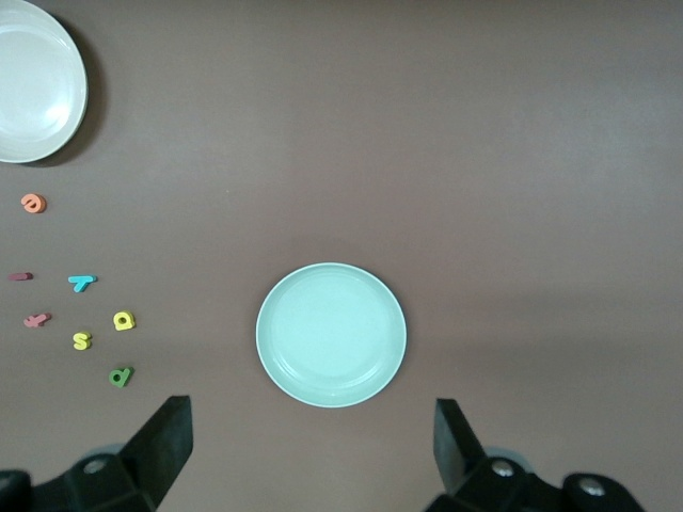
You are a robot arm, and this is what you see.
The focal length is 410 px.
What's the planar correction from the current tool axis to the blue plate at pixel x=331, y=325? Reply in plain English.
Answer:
Aligning the claw with the blue plate at pixel x=331, y=325 in gripper coordinates takes 0.3cm left and 7.9cm down.
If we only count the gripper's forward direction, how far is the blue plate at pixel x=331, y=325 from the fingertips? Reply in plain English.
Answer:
Along where the gripper points, the separation between its tips and the blue plate is 39.2cm.
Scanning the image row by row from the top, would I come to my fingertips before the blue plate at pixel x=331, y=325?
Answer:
No.
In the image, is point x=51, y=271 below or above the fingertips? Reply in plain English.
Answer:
In the image, point x=51, y=271 is above the fingertips.
